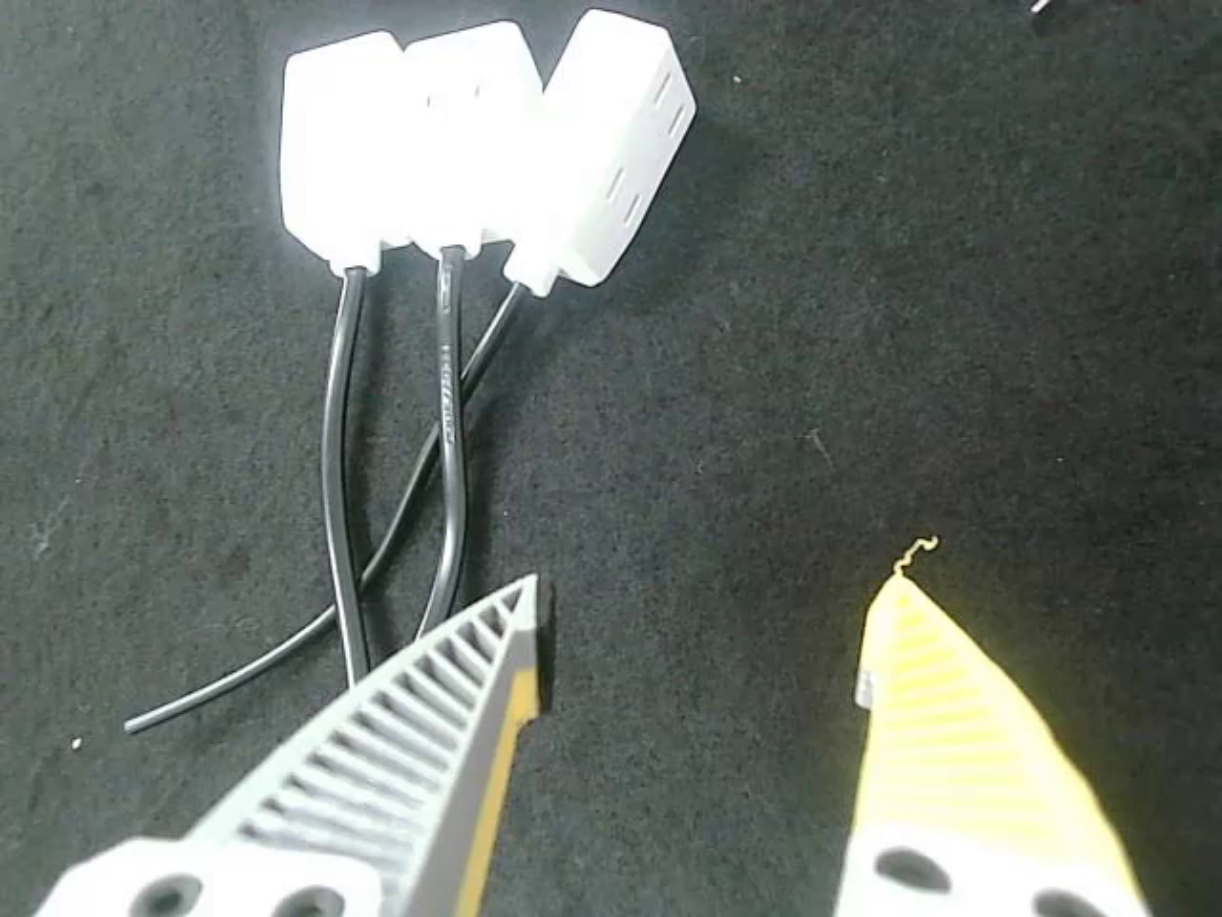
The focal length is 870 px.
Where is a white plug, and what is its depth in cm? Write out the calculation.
Location: (617, 109)
Endpoints: (531, 128), (656, 189)
Span in pixels = √((656 - 531)² + (189 - 128)²) = 139 px
Physical span ≈ 3.0 cm
Distance = focal length × physical span / span in pixels = 870 × 3.0 / 139 = 18.8 cm
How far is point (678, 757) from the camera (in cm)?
16.6
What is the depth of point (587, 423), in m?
0.186
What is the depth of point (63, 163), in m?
0.245
